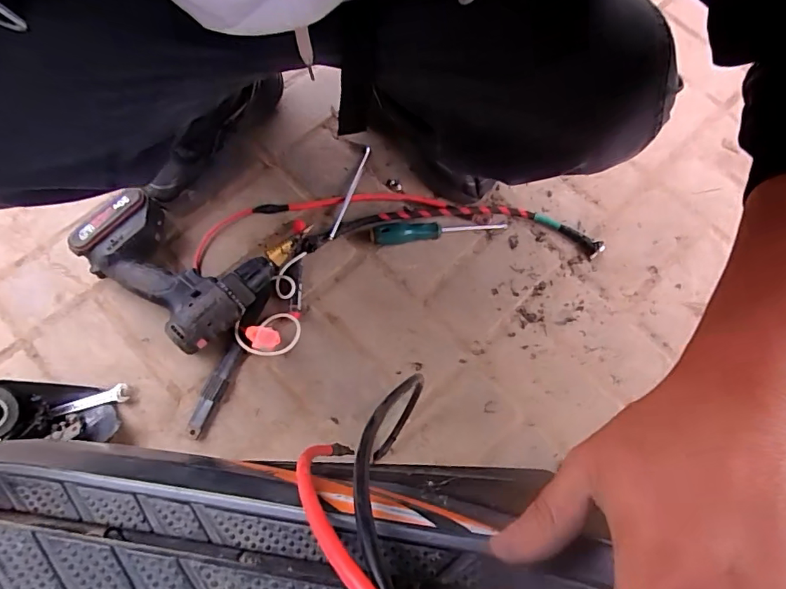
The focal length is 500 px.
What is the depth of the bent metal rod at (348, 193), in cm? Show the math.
Edges: (369, 146), (330, 240)
Actual span ≈ 14.8 cm
Span in pixels = √((369 − 330)² + (240 − 146)²) = 102 px
Distance = focal length × actual span / span in pixels = 500 × 14.8 / 102 = 72.5 cm
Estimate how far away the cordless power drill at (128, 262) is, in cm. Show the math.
Edges: (102, 203), (240, 320)
Actual span ≈ 23.4 cm
Span in pixels = √((240 − 102)² + (320 − 203)²) = 181 px
Distance = focal length × actual span / span in pixels = 500 × 23.4 / 181 = 64.6 cm
